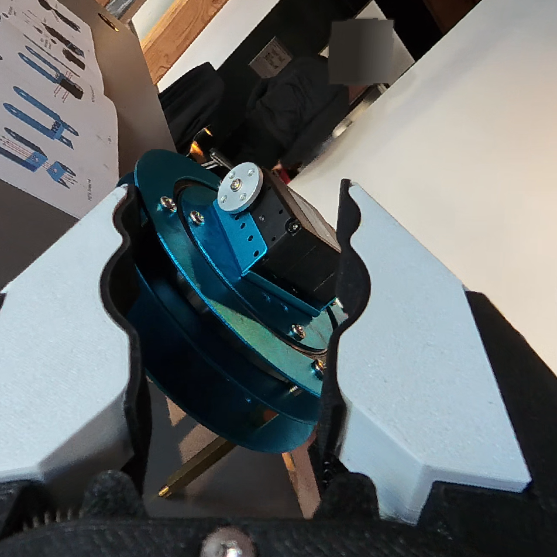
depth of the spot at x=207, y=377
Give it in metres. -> Around 0.130 m.
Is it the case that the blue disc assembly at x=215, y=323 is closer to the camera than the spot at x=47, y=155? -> yes
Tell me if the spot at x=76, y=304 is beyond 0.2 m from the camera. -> no
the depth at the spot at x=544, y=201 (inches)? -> Depth: 88.0 in.
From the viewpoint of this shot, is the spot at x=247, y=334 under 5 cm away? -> no
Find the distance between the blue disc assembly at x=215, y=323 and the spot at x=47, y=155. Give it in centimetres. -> Best guess: 19.1 cm.
